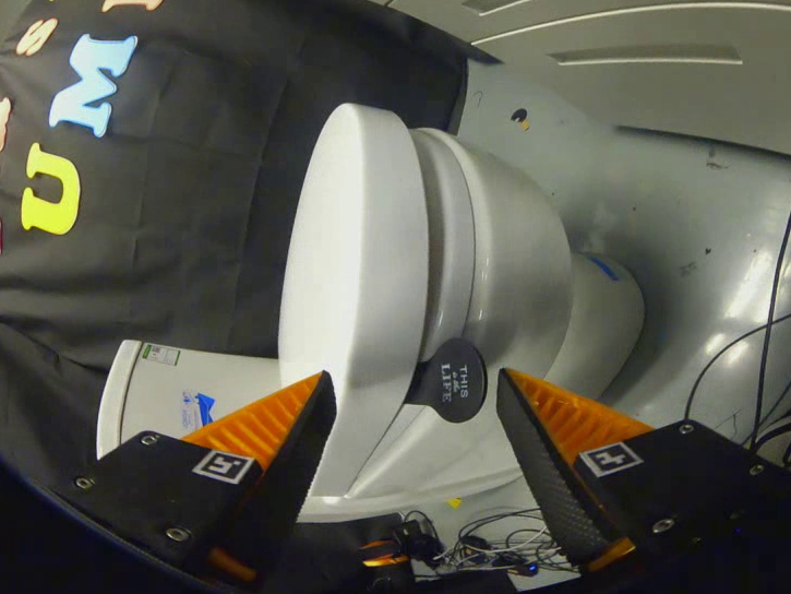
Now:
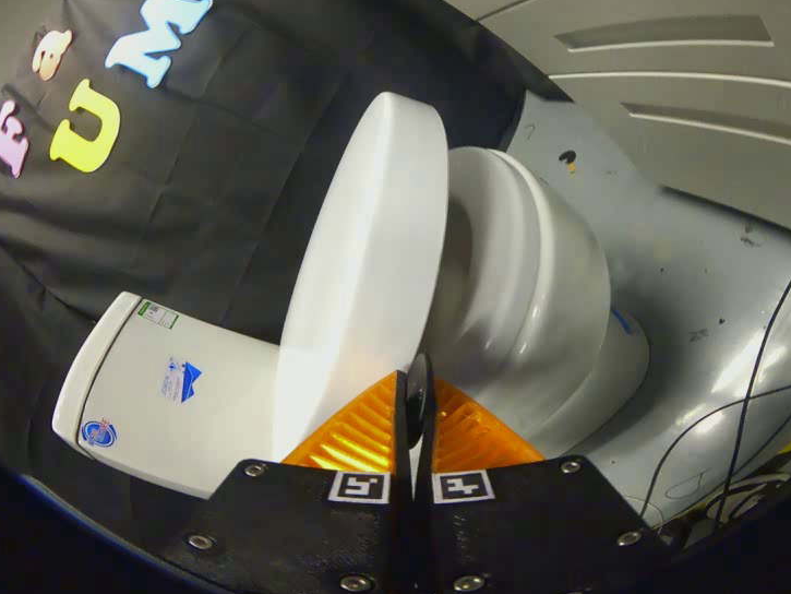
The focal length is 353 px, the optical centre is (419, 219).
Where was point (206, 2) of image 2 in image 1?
[131, 40]
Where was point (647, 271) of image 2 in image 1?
[626, 212]
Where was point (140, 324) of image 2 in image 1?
[147, 367]
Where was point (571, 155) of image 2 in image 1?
[522, 113]
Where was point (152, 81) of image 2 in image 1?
[98, 130]
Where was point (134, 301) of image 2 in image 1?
[137, 347]
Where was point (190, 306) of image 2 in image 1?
[191, 339]
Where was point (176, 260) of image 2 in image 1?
[169, 297]
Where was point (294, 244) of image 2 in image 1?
[276, 256]
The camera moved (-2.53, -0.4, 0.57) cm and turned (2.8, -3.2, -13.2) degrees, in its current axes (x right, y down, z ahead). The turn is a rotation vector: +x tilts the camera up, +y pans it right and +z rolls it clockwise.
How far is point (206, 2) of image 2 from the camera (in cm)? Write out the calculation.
Match in image 1: (131, 40)
Lens distortion: too large to triangulate
Depth by eye: about 78.6 cm
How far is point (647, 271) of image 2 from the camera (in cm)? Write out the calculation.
Match in image 1: (626, 212)
Lens distortion: too large to triangulate
Depth by eye: about 57.0 cm
